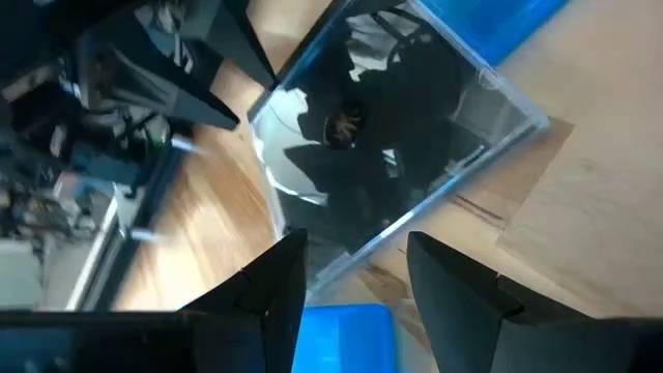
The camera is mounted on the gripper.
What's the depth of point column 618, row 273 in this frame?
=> approx. 9cm
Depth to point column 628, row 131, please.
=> approx. 9cm
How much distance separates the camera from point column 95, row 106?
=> approx. 19cm
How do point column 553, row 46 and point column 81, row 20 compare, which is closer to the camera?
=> point column 553, row 46
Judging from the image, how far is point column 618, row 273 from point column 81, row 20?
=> approx. 23cm
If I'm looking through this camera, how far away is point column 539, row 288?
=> approx. 10cm
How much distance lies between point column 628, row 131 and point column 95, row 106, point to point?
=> approx. 24cm
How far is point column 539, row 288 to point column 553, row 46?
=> approx. 8cm
